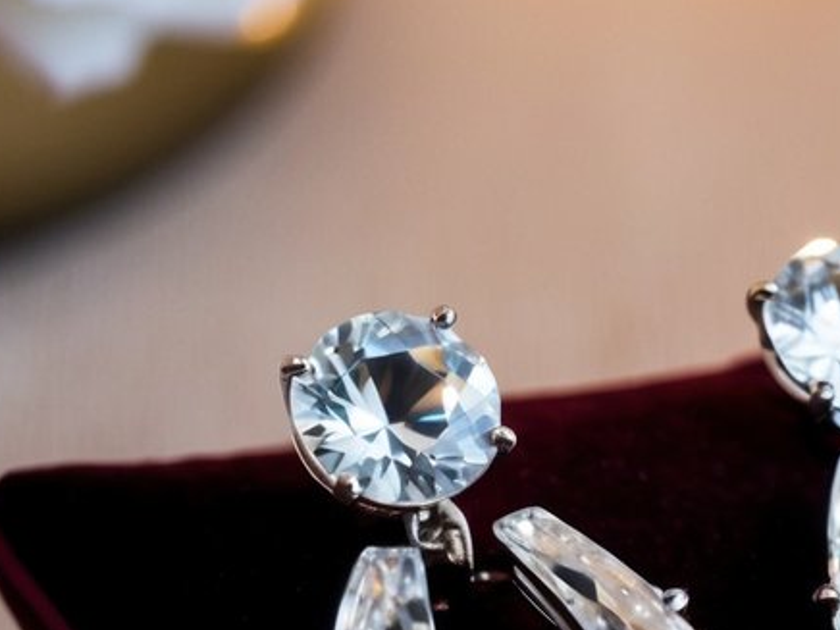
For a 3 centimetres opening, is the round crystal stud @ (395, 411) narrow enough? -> yep
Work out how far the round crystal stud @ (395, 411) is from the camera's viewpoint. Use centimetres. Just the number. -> 23.6
